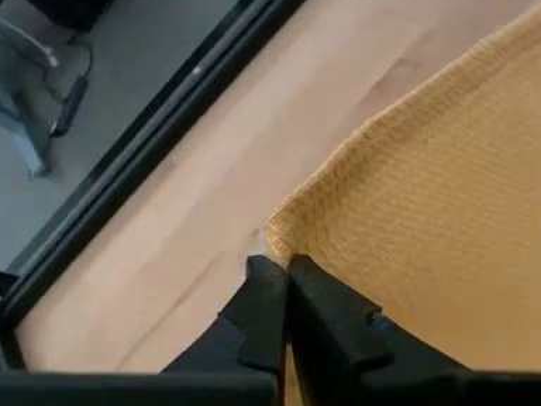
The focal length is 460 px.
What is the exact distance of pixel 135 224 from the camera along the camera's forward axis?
0.401m

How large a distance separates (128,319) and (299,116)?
0.214m

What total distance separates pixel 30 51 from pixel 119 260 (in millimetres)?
2479

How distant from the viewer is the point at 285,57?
397 mm

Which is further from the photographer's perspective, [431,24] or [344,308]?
[431,24]

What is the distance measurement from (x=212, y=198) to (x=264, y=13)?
6.95 inches

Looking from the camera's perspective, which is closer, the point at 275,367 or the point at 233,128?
the point at 275,367

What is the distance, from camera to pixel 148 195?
1.336 feet

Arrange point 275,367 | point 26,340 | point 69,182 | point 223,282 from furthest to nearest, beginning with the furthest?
1. point 69,182
2. point 26,340
3. point 223,282
4. point 275,367

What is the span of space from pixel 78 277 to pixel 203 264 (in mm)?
138

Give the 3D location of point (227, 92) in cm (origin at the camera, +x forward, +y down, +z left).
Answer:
(41.2, -10.0, 4.0)

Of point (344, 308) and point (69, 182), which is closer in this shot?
point (344, 308)

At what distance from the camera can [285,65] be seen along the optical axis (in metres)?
0.393

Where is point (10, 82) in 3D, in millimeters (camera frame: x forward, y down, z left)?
(2369, -653, 1408)

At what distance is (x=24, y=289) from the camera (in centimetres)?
41.8

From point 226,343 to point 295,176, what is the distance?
28.6 cm

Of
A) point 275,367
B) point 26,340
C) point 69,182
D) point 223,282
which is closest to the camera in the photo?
point 275,367

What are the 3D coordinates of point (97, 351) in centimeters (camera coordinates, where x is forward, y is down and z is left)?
(36.4, 12.2, 14.2)

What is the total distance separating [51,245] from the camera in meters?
0.428

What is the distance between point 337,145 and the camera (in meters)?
0.340

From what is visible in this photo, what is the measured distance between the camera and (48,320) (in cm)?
40.4

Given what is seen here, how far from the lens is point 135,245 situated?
1.282 ft

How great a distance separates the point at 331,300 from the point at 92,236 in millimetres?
384
